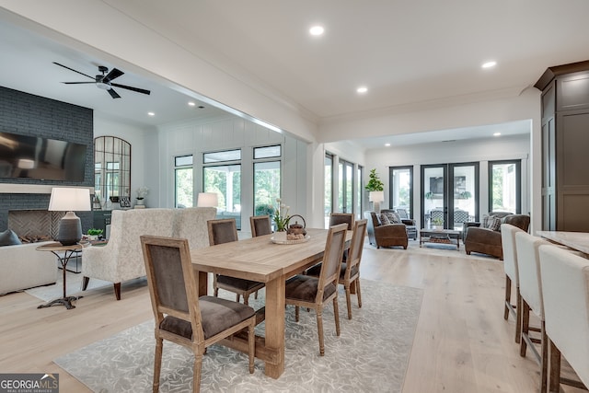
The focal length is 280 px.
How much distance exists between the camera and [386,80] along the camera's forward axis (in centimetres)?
418

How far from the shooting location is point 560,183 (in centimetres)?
377

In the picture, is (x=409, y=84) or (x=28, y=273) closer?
(x=28, y=273)

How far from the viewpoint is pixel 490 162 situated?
797 cm

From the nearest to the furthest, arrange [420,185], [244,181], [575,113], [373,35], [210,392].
[210,392] < [373,35] < [575,113] < [244,181] < [420,185]

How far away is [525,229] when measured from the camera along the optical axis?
5.29 metres

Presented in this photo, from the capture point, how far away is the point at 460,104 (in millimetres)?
4836

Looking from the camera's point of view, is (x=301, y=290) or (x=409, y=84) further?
(x=409, y=84)

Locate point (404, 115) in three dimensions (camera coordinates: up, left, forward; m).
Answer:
(1.53, -2.08, 5.30)

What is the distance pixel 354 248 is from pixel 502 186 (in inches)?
296

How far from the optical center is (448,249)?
21.0 ft

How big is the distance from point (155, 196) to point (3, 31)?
5083mm

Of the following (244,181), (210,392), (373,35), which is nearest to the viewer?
(210,392)

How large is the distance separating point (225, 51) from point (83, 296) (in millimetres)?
3337

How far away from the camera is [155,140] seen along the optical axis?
7.91 metres

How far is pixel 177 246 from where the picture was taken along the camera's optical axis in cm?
144

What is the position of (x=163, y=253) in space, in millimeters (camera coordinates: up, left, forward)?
(-309, 711, 1522)

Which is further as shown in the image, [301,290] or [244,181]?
[244,181]

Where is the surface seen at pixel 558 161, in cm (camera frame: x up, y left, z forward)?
(47, -355, 378)

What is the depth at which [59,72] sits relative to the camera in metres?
4.42

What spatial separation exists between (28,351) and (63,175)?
507 cm

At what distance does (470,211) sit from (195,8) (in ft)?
28.1

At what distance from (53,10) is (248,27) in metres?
1.57
